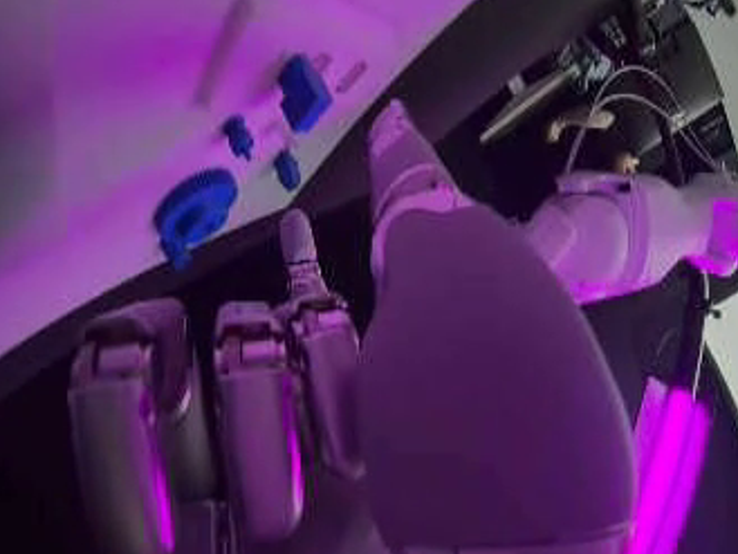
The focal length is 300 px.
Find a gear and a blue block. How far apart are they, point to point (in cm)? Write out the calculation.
Gear: at (196, 211), depth ≈ 17.9 cm
Blue block: at (306, 93), depth ≈ 12.7 cm
Gap across the image ≈ 9.7 cm
Depth gap = 17.9 − 12.7 = 5.2 cm
Distance = √(gap across the image² + depth gap²) = √(9.7² + 5.2²) = 11.0 cm
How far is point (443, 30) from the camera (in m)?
0.208
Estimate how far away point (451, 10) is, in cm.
18.4
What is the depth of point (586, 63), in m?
1.028
